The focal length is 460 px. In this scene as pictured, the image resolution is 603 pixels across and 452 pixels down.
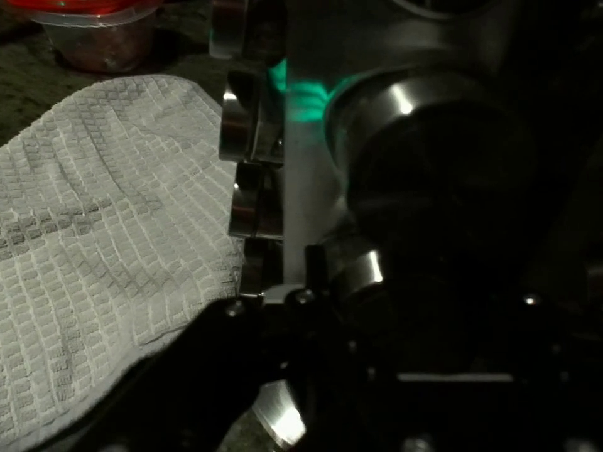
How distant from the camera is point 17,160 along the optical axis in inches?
18.39

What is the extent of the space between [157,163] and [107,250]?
136 millimetres

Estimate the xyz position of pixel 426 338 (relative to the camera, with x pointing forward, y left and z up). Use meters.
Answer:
(0.136, -0.037, -0.033)

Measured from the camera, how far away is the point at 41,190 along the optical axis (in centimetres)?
44.3

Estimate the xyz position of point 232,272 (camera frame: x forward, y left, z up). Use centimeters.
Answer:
(34.9, 5.2, -3.5)

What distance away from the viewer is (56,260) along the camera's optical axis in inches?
15.67

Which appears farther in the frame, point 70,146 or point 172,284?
point 70,146

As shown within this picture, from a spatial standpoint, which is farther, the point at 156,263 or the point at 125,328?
the point at 156,263

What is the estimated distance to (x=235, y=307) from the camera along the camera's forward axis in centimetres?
11.7

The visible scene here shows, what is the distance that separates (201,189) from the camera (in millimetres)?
452

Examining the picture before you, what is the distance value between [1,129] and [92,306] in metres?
0.322

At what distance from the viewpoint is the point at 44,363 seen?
0.328 m

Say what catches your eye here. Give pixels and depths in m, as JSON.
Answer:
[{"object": "jar", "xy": [360, 270], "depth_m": 0.135}]

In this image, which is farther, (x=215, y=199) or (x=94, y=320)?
(x=215, y=199)

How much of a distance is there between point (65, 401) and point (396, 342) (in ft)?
0.869

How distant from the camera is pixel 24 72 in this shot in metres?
0.649

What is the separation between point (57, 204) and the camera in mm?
428

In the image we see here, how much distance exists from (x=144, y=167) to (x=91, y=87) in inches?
6.60
